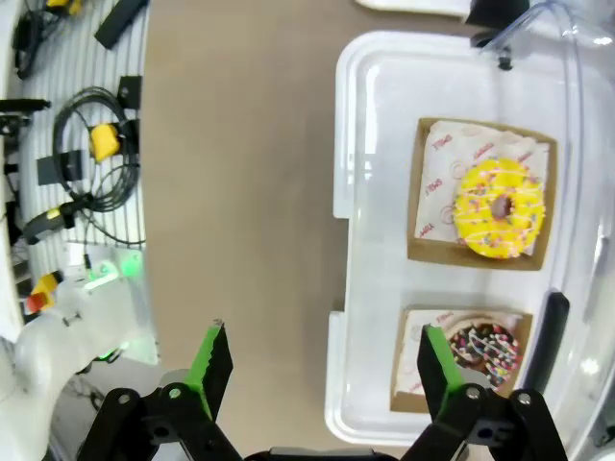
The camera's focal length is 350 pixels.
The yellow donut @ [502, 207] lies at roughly twenty-nine centimetres from the camera.
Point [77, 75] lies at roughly fifty-three centimetres from the camera.
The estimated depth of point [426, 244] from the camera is thirty-four centimetres.
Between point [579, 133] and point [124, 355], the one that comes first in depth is point [579, 133].
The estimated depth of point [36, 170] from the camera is fifty-nine centimetres.
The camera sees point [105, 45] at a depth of fifty centimetres.
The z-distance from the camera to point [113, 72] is fifty-two centimetres.
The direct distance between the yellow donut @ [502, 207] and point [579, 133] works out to fourteen centimetres.
